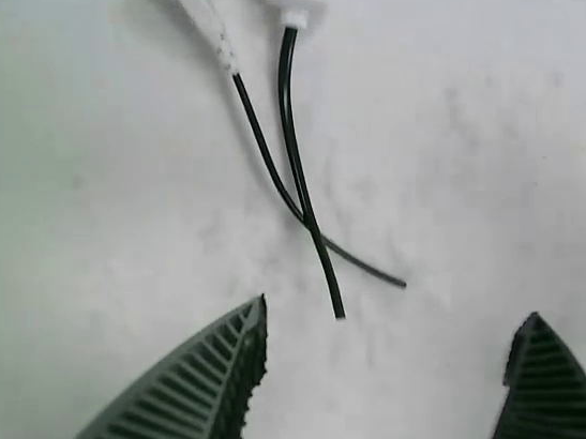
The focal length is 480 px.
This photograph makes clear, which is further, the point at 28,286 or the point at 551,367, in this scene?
the point at 28,286

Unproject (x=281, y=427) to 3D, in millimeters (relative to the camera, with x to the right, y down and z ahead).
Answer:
(-6, 110, 255)

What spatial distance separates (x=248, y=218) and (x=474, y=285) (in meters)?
0.112

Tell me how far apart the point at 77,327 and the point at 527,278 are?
223mm

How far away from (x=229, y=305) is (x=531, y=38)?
0.591 feet

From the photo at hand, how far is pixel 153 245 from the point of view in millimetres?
235

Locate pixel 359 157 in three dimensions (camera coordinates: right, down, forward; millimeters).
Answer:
(30, -28, 218)

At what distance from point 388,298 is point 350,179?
0.201 feet

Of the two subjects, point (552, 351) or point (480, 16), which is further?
point (480, 16)

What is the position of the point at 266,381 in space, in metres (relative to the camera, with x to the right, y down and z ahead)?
(-0.014, 0.084, 0.249)

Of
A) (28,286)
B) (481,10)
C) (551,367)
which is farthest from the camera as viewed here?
(28,286)

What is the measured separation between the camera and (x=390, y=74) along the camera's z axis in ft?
0.687

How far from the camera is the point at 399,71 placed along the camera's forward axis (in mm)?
209

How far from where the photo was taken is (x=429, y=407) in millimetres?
247

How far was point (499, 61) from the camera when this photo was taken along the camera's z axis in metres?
0.205

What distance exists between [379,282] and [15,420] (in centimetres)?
21.3

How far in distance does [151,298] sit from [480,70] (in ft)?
0.608

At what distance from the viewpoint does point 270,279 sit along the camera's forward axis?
235 millimetres

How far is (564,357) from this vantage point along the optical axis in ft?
0.312

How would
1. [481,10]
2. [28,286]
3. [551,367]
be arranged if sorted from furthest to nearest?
[28,286]
[481,10]
[551,367]

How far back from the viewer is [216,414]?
0.292ft

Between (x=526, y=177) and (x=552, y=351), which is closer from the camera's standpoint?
(x=552, y=351)

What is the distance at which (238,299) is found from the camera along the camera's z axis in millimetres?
239
